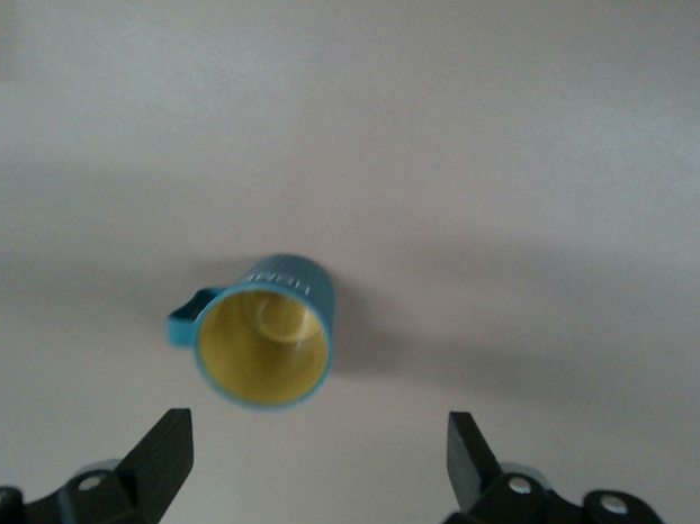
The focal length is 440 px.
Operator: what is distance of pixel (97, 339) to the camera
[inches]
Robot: The depth is 14.6 in.
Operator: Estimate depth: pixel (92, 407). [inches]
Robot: 15.2 in, roughly.
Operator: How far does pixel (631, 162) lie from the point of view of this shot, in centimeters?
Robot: Roughly 31.4 cm.
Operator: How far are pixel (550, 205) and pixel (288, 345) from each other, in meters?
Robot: ~0.229 m
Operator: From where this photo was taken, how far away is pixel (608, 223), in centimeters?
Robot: Pixel (608, 223) sits about 32.5 cm away.
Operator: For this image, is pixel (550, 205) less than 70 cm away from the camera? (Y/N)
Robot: Y
